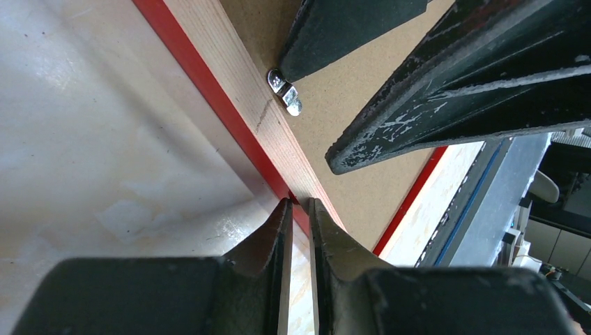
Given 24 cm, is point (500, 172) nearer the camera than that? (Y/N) N.
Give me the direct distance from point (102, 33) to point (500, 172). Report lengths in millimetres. 626 mm.
